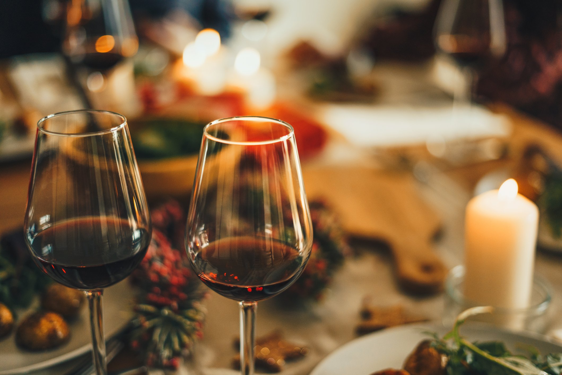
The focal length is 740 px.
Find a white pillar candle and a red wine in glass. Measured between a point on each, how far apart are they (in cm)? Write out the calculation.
White pillar candle: at (501, 248), depth ≈ 67.2 cm
Red wine in glass: at (94, 253), depth ≈ 54.0 cm
Offset across the image ≈ 33.4 cm
Depth offset = 67.2 - 54.0 = 13.2 cm
Total distance = sqrt(offset across the image^2 + depth offset^2) = sqrt(33.4^2 + 13.2^2) = 35.9 cm
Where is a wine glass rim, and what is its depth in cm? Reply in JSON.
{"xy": [84, 133], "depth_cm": 51.8}
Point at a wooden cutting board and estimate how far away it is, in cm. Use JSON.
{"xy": [384, 217], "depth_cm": 84.8}
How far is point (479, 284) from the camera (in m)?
0.685
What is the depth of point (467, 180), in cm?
98.3
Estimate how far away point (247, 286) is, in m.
0.529
